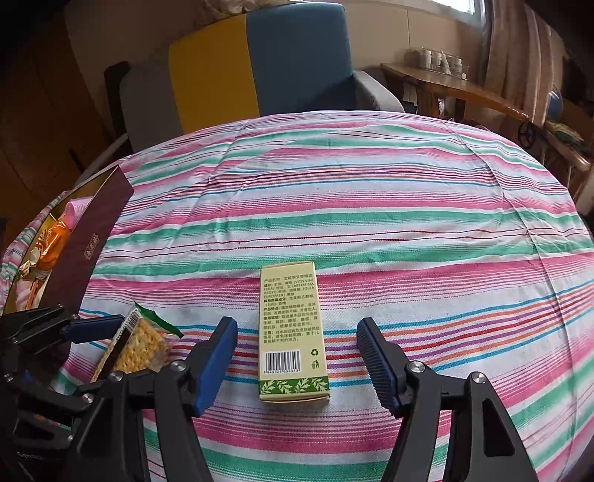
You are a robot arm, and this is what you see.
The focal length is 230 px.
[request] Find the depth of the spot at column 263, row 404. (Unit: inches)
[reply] 4.2 inches
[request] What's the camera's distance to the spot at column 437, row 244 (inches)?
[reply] 6.0 inches
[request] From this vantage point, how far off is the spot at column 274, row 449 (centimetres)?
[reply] 8.9 centimetres
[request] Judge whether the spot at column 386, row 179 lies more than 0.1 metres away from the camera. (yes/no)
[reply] yes
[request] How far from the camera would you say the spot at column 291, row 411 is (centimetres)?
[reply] 10.2 centimetres
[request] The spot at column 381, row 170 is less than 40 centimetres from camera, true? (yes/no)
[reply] yes
